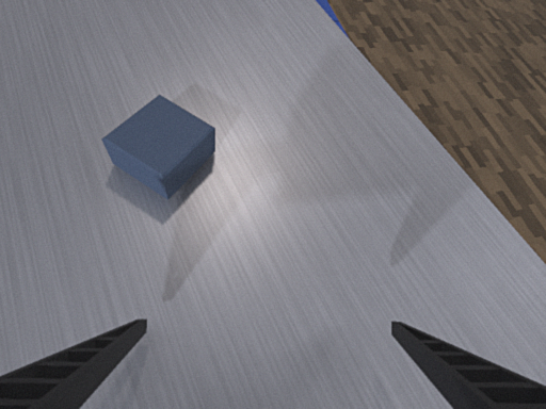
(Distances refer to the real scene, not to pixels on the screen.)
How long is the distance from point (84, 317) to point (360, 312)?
0.12 meters

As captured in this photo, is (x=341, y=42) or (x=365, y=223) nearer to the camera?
(x=365, y=223)

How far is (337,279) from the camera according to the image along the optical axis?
152mm

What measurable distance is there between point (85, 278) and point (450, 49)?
8.090 ft

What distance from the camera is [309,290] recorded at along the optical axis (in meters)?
0.15

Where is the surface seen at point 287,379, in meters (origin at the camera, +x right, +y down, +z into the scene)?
(0.006, 0.071, 0.128)

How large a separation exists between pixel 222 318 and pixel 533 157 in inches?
81.66

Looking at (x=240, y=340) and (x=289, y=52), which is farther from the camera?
(x=289, y=52)

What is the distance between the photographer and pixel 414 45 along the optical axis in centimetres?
197.2

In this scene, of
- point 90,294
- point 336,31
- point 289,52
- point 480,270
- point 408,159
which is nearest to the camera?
point 90,294

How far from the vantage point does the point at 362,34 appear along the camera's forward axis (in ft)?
6.34

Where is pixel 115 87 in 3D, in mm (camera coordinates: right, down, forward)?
(-94, -69, 187)

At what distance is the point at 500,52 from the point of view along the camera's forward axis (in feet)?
6.89

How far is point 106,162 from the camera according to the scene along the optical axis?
16.2 cm

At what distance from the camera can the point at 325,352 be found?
0.14 metres

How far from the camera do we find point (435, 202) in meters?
0.18

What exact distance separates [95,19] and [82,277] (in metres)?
0.18

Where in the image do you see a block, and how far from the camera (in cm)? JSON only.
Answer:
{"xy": [161, 145], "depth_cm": 14.7}
